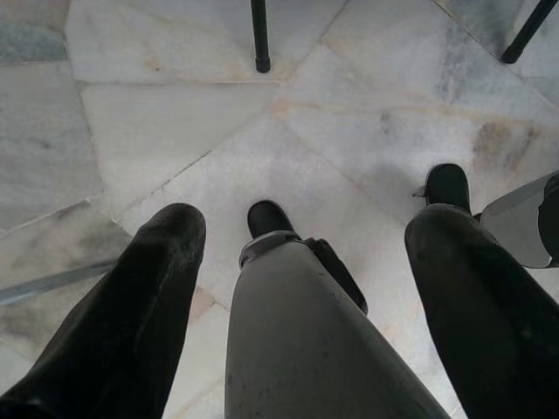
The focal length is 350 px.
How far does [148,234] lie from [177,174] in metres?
0.536

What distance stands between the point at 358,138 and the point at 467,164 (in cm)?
19.1

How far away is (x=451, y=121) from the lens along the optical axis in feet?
1.927

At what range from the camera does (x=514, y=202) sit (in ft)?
1.201

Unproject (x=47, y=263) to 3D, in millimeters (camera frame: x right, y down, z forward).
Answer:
(-401, 89, 597)

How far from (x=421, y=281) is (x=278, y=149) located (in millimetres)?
510

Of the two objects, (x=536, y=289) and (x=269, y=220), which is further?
(x=269, y=220)

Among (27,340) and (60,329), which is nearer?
(60,329)

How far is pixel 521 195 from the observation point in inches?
14.06

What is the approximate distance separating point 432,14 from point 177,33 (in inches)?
16.21

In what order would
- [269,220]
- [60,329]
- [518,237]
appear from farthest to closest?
[269,220] > [518,237] > [60,329]

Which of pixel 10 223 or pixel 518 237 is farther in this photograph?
pixel 10 223

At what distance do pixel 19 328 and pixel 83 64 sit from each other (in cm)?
46.4

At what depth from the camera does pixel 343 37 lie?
0.569 metres

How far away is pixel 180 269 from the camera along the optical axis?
0.079 metres

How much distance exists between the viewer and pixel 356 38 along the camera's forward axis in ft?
1.870

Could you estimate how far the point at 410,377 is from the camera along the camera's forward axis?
113mm

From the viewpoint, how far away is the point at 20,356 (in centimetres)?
61.4

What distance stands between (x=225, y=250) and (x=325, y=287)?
0.463 meters

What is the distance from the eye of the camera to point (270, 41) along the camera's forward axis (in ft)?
1.858

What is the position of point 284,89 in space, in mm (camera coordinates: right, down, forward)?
(3, -198, 576)

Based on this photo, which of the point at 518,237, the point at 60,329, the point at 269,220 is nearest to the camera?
the point at 60,329

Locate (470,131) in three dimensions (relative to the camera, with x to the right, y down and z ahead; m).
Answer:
(0.314, -0.133, 0.589)
